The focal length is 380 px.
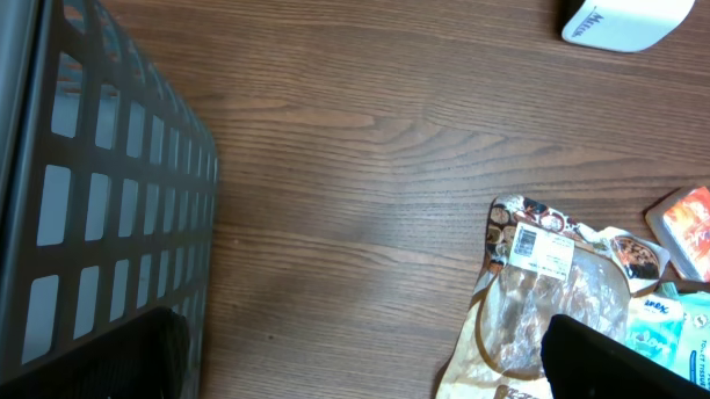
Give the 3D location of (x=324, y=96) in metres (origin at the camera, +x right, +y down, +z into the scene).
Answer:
(-0.030, -0.099, 0.366)

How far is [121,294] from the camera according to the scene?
166 mm

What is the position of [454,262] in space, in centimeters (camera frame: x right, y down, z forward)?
(9.5, 6.0, 35.8)

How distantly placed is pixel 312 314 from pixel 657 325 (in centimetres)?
30.5

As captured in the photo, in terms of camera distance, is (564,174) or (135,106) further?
(564,174)

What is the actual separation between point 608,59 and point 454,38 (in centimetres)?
15.9

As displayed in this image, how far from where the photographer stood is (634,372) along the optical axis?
0.212ft

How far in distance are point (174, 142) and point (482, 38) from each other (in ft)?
0.998

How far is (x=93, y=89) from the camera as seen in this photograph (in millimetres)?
133

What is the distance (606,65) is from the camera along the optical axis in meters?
0.371

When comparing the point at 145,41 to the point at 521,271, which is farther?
the point at 145,41

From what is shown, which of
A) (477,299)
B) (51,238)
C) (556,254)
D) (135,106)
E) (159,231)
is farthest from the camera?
(477,299)

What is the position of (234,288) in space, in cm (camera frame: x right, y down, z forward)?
(-11.2, 8.3, 35.5)

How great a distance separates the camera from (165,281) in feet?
0.717

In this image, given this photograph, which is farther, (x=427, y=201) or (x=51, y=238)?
(x=427, y=201)

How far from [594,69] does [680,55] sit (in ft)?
0.300

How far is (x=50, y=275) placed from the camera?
4.65 inches

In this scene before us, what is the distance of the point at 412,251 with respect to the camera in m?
0.358

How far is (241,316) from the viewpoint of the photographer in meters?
0.353

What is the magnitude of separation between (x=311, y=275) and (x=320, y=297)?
0.88 inches

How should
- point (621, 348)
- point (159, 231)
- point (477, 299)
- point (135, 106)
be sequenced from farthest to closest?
point (477, 299) → point (159, 231) → point (135, 106) → point (621, 348)

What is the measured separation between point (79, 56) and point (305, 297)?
10.77 inches

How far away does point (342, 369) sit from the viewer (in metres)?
0.352
